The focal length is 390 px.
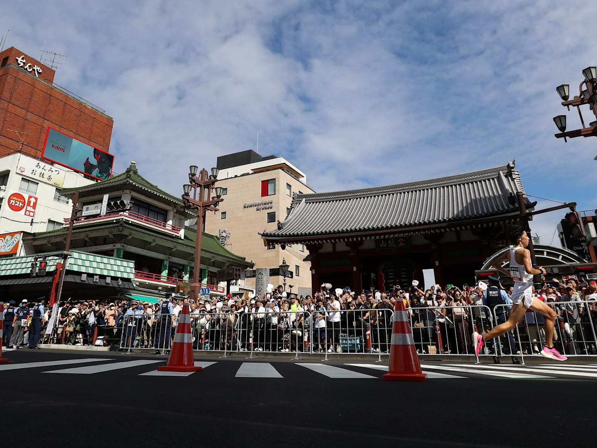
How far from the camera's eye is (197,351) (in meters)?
13.0

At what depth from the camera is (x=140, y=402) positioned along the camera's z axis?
9.60ft

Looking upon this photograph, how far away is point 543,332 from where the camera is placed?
931cm

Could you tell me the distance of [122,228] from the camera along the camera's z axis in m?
30.4

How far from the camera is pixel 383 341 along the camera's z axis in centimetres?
1007

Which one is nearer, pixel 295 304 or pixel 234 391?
pixel 234 391

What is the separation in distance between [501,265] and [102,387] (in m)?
6.06

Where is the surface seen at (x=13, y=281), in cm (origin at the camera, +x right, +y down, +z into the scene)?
(-2015, 404, 2813)

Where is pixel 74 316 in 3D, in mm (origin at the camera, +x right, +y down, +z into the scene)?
(-11199, 4630, 19862)

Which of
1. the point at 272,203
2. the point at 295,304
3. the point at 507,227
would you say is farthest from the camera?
the point at 272,203

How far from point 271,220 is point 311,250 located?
87.3 feet

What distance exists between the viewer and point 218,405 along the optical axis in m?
2.83

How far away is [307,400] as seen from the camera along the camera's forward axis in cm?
307

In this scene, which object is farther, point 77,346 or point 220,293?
point 220,293

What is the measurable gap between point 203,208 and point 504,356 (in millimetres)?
15141

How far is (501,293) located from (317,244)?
37.4ft

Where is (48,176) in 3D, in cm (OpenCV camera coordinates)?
(-2382, -456, 3788)

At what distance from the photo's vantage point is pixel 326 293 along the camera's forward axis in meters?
15.5

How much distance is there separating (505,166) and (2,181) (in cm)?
4105

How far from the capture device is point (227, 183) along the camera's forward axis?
51863mm

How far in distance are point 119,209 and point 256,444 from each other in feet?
113

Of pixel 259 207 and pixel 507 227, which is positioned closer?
pixel 507 227

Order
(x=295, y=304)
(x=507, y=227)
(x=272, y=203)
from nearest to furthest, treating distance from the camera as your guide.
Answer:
(x=295, y=304) < (x=507, y=227) < (x=272, y=203)
